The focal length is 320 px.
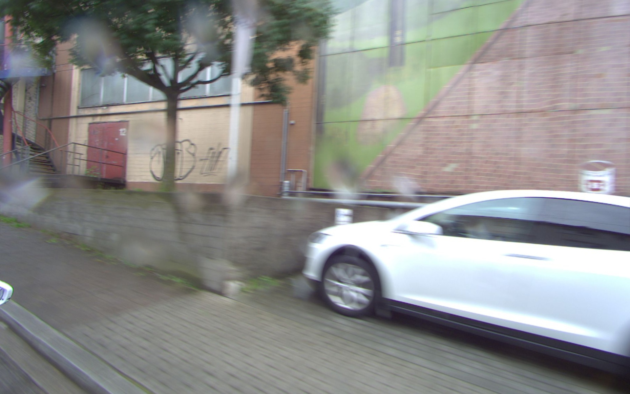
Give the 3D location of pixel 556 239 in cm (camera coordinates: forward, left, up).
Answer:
(300, -223, -30)

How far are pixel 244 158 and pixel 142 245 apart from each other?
7.33 meters

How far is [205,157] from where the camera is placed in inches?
502

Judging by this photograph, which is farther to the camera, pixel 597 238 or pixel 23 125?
pixel 23 125

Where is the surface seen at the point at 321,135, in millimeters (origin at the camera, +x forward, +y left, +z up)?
(11380, -166, 2374)

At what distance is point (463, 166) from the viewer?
9.74 m

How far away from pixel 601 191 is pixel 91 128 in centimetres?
1934

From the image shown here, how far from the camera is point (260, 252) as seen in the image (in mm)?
4686

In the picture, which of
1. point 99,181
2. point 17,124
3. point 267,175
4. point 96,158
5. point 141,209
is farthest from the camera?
point 17,124

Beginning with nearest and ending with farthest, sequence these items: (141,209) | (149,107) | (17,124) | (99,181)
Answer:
(141,209) → (99,181) → (149,107) → (17,124)

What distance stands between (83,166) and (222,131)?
7781 millimetres

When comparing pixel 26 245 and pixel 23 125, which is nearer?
pixel 26 245

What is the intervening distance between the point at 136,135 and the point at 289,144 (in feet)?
24.3

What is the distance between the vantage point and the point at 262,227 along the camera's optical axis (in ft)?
15.6

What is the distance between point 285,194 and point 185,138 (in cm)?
520

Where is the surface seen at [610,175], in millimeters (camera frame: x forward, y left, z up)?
(8483, -7697, 759)

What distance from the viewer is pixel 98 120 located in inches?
587

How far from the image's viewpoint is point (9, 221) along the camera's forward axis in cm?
851

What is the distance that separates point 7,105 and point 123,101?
4641 mm

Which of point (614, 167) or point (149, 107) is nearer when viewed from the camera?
point (614, 167)

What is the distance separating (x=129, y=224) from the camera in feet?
17.8

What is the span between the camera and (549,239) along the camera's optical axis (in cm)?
294

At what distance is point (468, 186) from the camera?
966 centimetres
